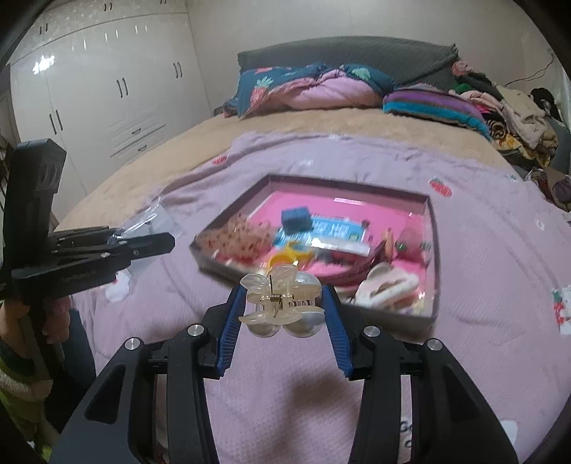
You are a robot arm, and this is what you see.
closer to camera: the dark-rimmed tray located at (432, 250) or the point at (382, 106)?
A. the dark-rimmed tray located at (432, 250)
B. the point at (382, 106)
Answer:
A
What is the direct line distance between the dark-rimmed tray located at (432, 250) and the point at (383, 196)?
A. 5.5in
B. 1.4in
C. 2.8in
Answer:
A
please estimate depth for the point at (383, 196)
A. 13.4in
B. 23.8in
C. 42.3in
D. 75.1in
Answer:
A
